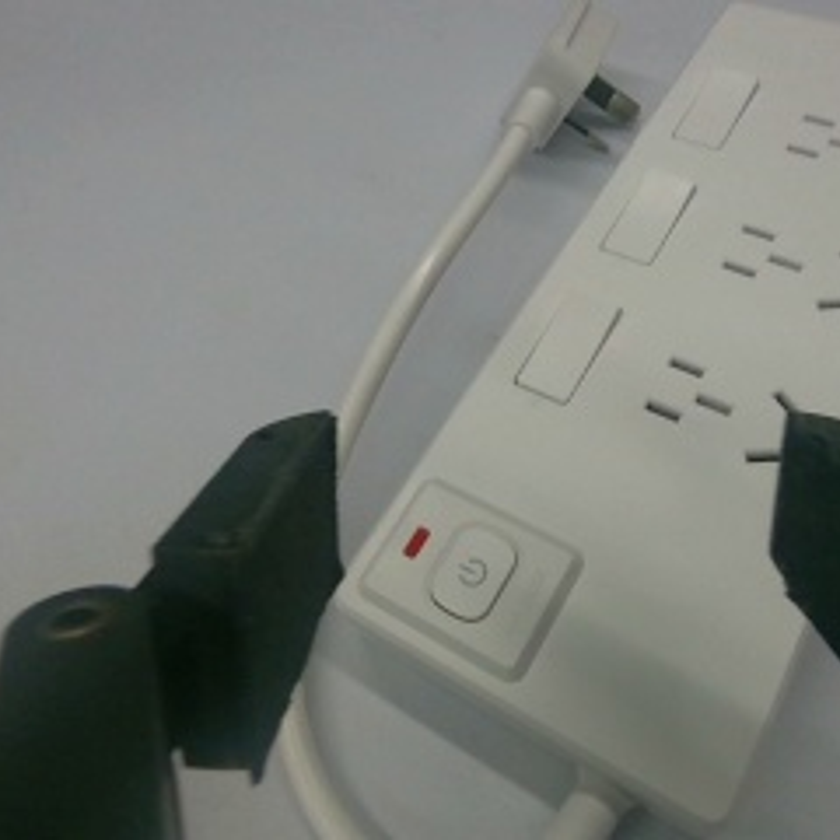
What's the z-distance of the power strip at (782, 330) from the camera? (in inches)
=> 6.8 inches
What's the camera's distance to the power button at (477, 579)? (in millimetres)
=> 151 millimetres
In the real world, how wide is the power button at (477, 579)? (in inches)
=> 0.5 inches
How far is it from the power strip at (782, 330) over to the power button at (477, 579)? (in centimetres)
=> 8.9 centimetres
